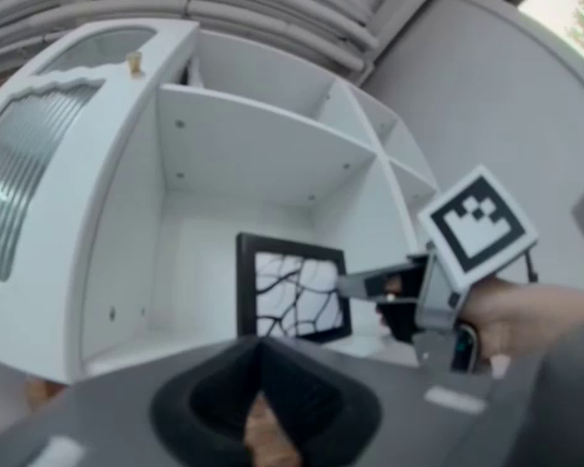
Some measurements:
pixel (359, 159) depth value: 14.5in
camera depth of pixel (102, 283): 4.2in
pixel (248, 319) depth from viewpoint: 5.8in
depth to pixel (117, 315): 5.2in
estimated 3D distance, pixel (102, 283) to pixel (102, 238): 1.5in
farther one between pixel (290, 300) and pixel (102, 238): Pixel (290, 300)
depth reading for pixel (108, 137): 4.3in
